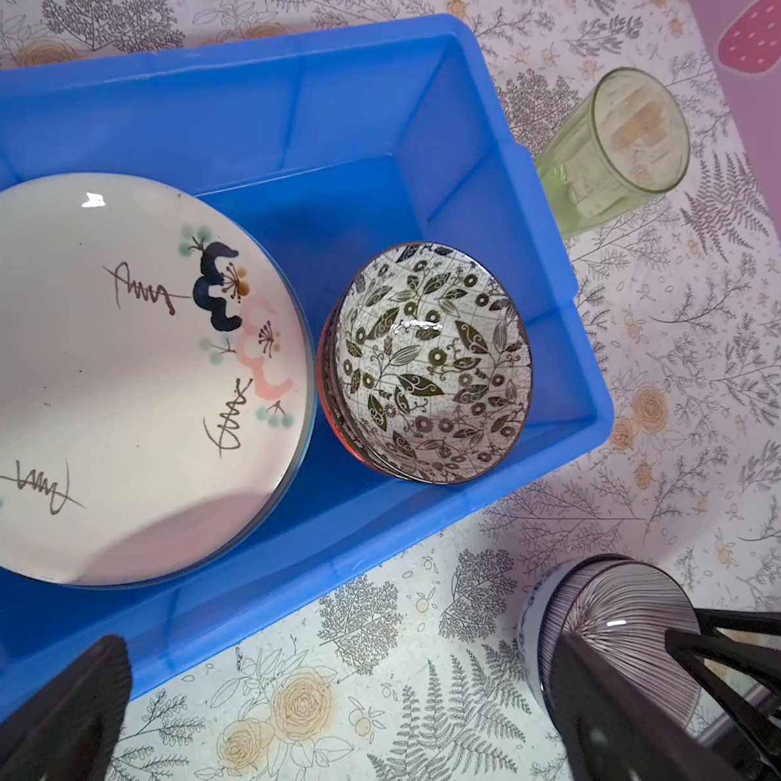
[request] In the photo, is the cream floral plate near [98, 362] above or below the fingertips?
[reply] above
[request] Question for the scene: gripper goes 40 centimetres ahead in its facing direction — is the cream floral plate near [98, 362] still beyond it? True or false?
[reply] false
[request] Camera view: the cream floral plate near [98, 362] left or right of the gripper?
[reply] left
